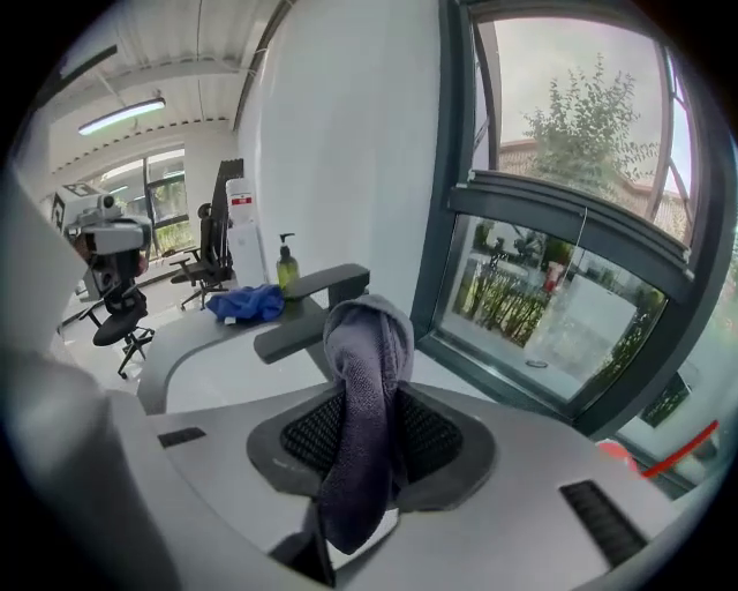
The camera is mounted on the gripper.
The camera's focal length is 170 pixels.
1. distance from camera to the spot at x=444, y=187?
16.8 inches.
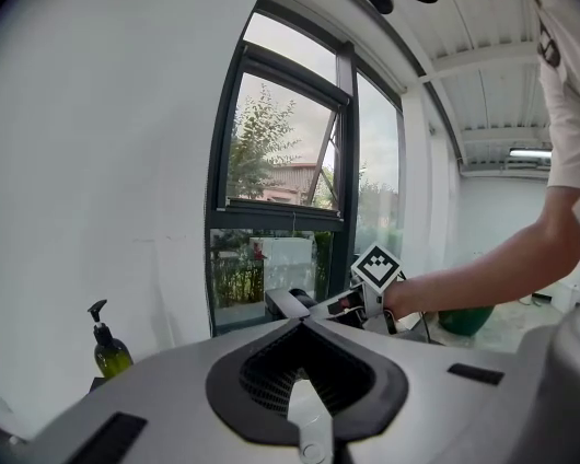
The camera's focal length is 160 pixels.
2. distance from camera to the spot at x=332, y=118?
37.3 inches.
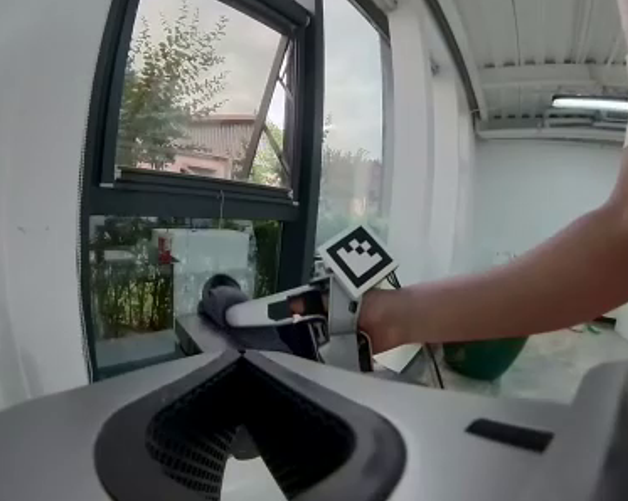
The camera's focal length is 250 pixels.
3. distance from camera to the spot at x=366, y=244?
10.9 inches.
